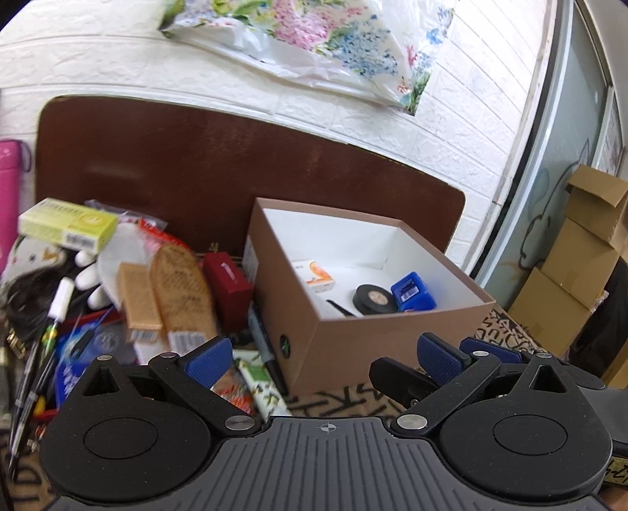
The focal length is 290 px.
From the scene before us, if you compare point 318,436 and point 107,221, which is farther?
point 107,221

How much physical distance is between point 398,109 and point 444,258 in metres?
0.280

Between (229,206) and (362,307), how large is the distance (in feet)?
0.860

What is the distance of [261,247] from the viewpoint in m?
0.385

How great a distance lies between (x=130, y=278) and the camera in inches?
9.15

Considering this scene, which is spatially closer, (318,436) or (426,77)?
(318,436)

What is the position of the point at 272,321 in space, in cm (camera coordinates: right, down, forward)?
(-6.2, 6.3, 33.4)

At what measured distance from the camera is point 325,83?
1.301 feet

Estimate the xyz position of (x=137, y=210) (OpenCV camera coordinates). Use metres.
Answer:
(-0.278, -0.084, 0.365)

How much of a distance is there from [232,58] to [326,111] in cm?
18.0

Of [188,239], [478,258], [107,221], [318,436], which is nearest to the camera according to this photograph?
[318,436]

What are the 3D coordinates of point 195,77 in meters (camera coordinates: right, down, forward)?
(-0.185, -0.270, 0.324)

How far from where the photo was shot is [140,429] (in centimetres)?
4.9

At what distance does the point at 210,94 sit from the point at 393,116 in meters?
0.335

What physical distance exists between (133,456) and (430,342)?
12.2 centimetres

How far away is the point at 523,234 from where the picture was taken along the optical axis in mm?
954

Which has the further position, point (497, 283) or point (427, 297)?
point (497, 283)

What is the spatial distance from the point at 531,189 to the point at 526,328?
65.4 cm

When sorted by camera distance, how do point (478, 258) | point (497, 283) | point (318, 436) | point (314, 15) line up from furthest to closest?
point (497, 283) > point (478, 258) > point (314, 15) > point (318, 436)

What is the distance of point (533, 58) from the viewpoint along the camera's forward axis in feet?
1.823

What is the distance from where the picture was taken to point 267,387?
0.898 ft

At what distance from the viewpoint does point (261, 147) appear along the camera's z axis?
40.3cm

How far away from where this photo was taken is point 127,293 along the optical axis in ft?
0.714
